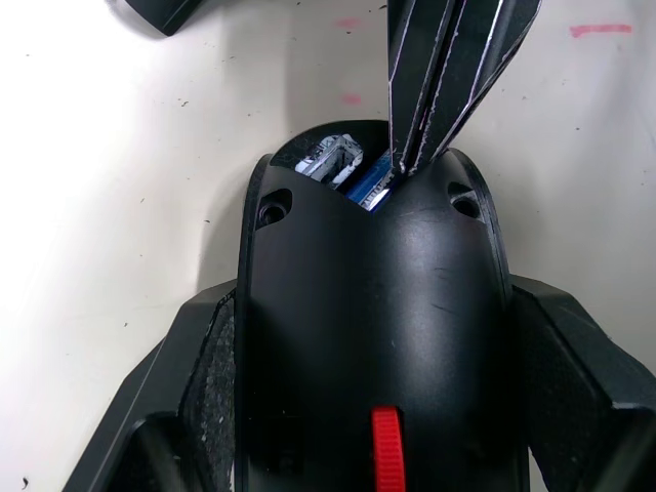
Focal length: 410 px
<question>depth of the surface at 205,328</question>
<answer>That's 0.068 m.</answer>
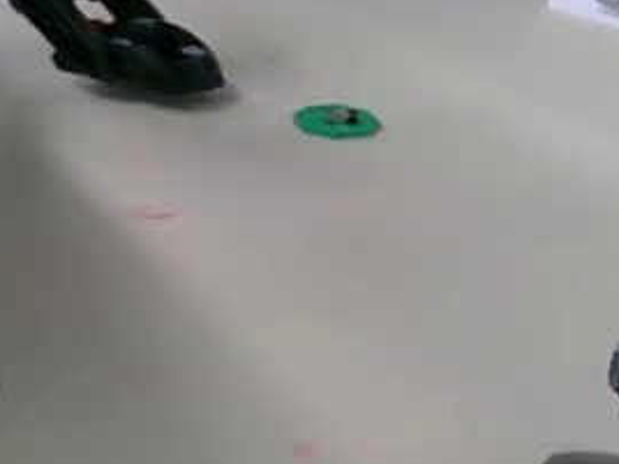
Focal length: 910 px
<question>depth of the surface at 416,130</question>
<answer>That's 0.528 m.</answer>
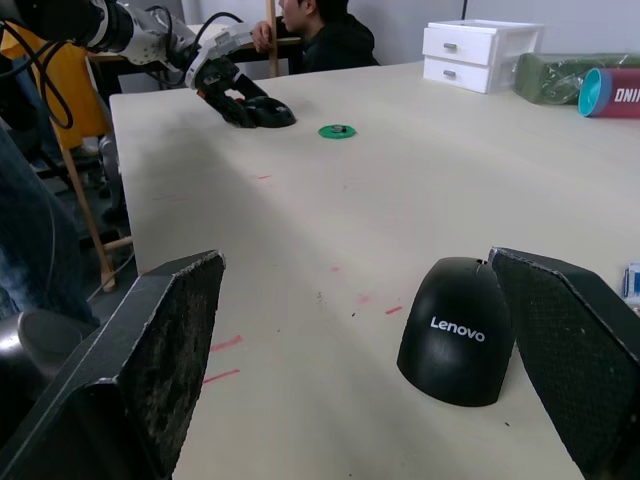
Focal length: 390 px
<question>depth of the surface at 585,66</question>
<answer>That's 0.578 m.</answer>
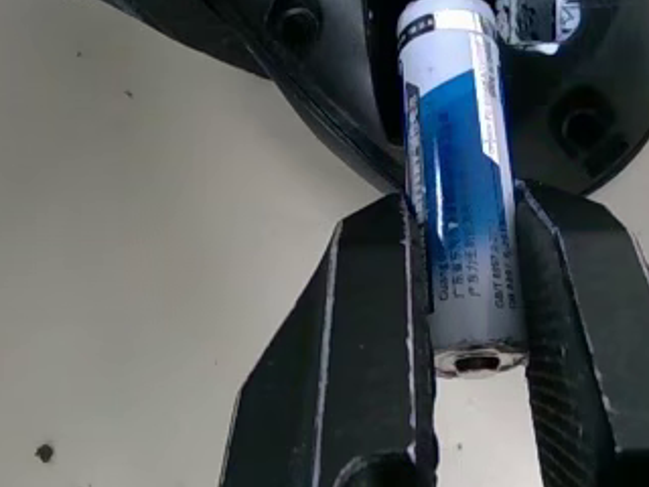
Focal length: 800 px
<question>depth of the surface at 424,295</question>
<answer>That's 0.080 m.</answer>
